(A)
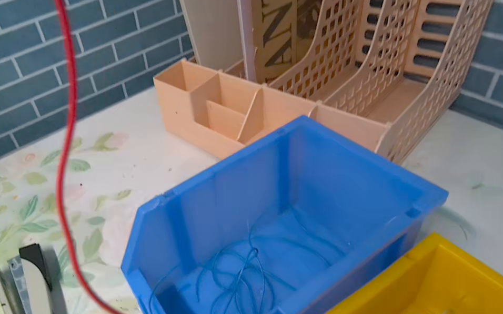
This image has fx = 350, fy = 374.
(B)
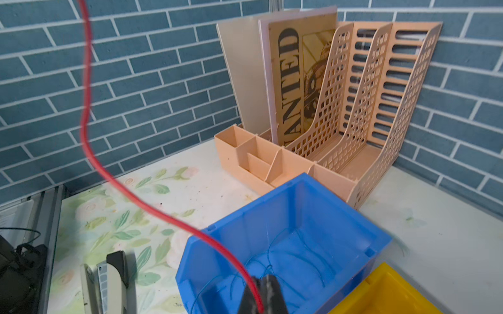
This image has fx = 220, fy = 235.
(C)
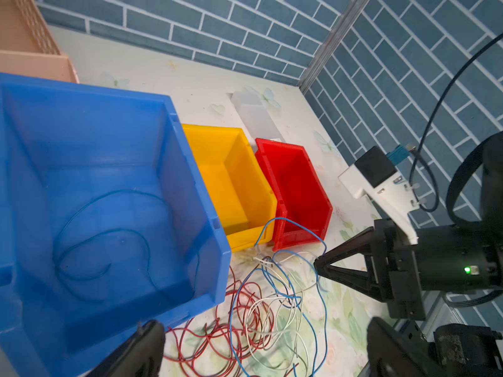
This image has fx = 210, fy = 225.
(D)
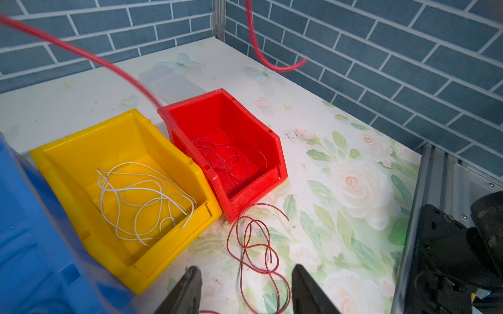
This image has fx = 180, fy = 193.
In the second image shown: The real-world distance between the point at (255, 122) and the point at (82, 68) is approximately 419 millimetres.
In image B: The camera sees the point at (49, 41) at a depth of 466 millimetres.
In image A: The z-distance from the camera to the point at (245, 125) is 491 millimetres.
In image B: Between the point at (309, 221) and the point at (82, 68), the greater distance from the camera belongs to the point at (82, 68).
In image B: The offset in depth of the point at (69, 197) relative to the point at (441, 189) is 71 millimetres.
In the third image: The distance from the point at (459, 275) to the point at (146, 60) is 581 millimetres.
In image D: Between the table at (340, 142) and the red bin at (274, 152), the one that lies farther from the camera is the table.
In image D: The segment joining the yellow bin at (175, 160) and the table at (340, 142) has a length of 348 millimetres.
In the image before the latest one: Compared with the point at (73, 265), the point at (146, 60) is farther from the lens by 232 millimetres.
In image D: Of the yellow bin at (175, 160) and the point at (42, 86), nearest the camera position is the yellow bin at (175, 160).
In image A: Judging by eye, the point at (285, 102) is 477 millimetres from the camera.
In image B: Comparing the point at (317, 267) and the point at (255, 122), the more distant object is the point at (255, 122).
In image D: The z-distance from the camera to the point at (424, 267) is 251 millimetres.
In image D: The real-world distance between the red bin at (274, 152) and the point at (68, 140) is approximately 253 millimetres.
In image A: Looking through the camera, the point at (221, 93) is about 538 millimetres away.
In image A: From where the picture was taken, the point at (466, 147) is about 543 millimetres away.
